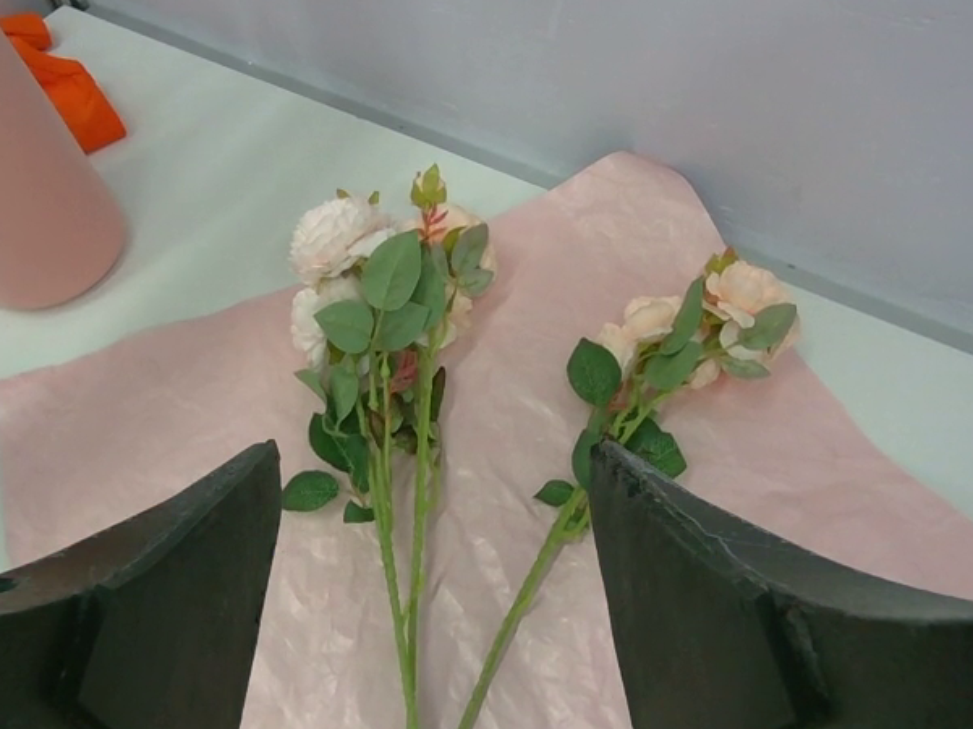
For alignment with the pink sheet near (122, 422), would you move the gripper left or right? -> left
How far past the fingertips, in the pointing direction, is the stem near (560, 537)? Round it. Don't use digits. -> four inches
Is it a move to the right to line the TCP up with the stem near (560, 537)? Answer yes or no. -> yes
How deep is the pink sheet near (122, 422) relative to the fingertips, in the gripper's pointing direction? Round it. Don't use digits. -> eight inches
